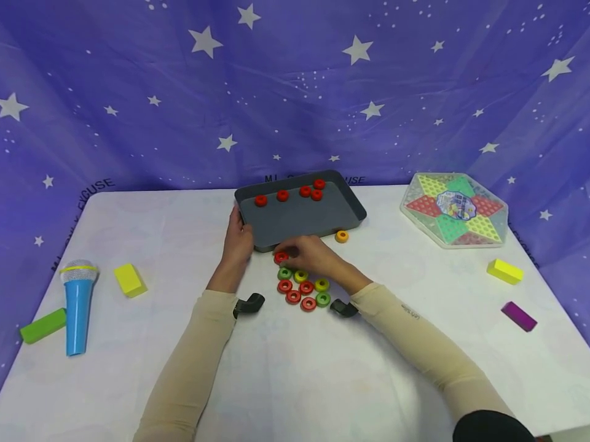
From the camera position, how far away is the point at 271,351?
48.4cm

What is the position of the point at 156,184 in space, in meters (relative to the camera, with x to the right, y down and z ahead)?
(-0.326, -0.096, 0.700)

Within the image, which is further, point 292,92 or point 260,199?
point 260,199

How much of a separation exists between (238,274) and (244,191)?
231 mm

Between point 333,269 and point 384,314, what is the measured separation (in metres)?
0.111

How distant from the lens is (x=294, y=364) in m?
0.474

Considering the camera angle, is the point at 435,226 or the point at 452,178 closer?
the point at 435,226

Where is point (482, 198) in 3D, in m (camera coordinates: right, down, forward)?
(0.497, -0.068, 0.707)

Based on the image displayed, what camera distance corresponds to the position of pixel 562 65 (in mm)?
477

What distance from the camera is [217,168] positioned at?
0.671 metres

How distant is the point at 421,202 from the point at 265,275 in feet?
1.434

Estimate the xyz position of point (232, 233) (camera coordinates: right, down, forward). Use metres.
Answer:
(-0.116, 0.027, 0.544)

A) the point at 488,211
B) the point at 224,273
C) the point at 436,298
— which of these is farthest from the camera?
the point at 488,211

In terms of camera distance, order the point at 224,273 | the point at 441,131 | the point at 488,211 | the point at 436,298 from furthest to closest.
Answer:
1. the point at 488,211
2. the point at 441,131
3. the point at 436,298
4. the point at 224,273

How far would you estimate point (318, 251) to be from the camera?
19.55 inches

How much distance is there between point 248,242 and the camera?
53.1cm

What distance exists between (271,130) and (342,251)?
1.065 ft

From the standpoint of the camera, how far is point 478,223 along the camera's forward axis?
2.135 feet

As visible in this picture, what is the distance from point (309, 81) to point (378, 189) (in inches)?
14.37

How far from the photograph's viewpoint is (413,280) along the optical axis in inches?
22.52

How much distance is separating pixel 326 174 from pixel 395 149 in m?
0.180

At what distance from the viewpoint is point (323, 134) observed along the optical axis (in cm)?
58.9
